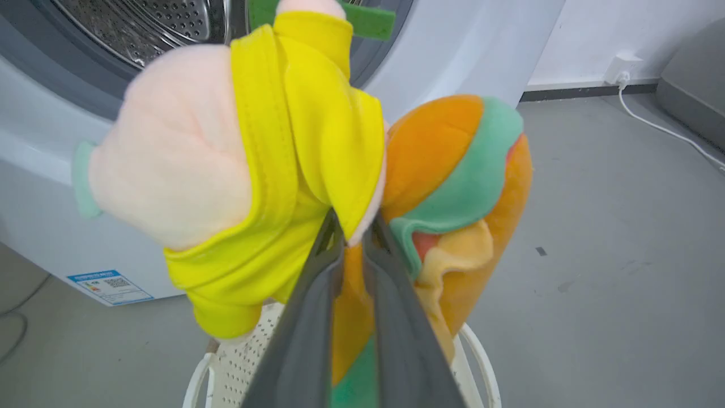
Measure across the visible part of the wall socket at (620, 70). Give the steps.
True span ≈ 12.2 cm
Edge pixels: (611, 84), (633, 53)
Apparent span = sqrt((633 - 611)^2 + (84 - 53)^2) = 38 px
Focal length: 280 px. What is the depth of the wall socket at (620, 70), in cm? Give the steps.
Distance from the camera = focal length * true span / apparent span = 280 * 12.2 / 38 = 89.9 cm
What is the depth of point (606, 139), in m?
0.849
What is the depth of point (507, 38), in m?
0.248
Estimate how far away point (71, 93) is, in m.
0.221
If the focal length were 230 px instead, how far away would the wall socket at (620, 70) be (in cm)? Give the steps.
Distance from the camera = focal length * true span / apparent span = 230 * 12.2 / 38 = 73.8 cm
